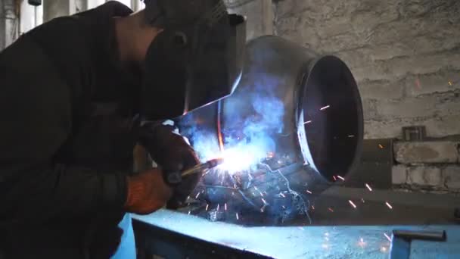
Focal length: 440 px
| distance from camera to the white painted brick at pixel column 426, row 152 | 1.74m |
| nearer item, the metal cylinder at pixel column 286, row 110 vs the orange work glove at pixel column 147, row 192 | the orange work glove |
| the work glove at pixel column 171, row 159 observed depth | 1.07m |
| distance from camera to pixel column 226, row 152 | 1.22m |
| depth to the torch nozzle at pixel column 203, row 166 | 1.05m |
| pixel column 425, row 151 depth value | 1.74m |
